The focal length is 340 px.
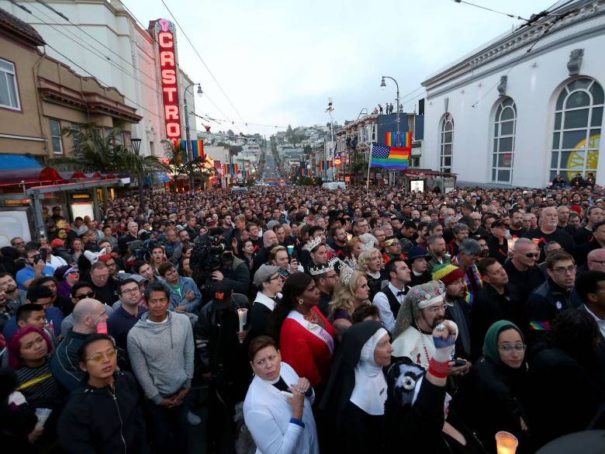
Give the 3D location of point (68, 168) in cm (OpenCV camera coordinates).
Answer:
(-1177, -297, 1734)

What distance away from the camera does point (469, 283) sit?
172 inches

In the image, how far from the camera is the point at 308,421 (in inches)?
100

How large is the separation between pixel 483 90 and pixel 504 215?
97.3 ft

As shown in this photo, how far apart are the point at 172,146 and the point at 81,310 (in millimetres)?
29379

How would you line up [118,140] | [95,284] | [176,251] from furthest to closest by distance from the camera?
1. [118,140]
2. [176,251]
3. [95,284]

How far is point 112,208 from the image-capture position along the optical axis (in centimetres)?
1734

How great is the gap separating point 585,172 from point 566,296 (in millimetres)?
26414

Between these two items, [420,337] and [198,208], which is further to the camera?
[198,208]

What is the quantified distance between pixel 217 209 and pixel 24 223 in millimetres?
6467

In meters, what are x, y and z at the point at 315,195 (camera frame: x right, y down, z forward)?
(0.95, -2.23, 24.25)

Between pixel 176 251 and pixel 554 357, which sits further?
pixel 176 251

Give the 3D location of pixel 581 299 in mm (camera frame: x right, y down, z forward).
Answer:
(2786, 721, 3275)

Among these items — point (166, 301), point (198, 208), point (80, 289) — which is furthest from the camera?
point (198, 208)

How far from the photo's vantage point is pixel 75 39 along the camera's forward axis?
27.0m

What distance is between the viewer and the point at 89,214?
1465cm

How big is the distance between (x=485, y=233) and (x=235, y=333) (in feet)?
19.0

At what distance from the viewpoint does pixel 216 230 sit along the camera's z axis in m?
8.97

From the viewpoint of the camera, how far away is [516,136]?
28.9m

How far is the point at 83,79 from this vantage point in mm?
20413

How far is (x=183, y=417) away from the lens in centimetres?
361

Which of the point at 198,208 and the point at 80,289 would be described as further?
the point at 198,208

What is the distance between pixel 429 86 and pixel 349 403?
49251 millimetres
